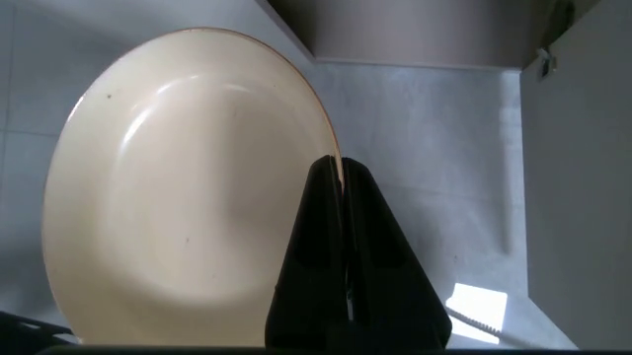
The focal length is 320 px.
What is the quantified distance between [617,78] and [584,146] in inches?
3.27

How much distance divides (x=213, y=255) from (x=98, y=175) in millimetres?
64

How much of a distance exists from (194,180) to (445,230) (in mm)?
658

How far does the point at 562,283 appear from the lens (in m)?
0.414

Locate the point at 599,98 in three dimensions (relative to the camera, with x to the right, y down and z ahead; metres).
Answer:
(0.287, -0.081, 0.323)

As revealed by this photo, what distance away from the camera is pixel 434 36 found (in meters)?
0.587

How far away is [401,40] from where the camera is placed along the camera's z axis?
1.986 feet

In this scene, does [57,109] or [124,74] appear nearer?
[124,74]

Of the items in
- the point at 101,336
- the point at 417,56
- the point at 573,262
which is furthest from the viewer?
the point at 417,56

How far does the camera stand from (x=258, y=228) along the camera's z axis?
14.4 cm

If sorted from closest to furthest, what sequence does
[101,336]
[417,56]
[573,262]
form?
1. [101,336]
2. [573,262]
3. [417,56]

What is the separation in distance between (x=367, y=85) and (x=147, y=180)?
26.35 inches

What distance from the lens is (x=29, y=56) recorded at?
1.810 ft

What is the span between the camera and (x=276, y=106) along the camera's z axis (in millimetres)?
140

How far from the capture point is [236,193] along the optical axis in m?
0.147

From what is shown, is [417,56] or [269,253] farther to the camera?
[417,56]

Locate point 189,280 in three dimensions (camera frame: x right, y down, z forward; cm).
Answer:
(-5.7, 4.7, 14.8)

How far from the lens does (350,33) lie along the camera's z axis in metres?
0.632

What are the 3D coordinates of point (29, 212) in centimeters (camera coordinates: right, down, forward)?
(-53.1, 6.4, 60.0)

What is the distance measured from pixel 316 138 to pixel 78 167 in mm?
105

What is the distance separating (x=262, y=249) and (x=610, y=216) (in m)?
0.346

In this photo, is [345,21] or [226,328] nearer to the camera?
[226,328]

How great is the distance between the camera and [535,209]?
499mm
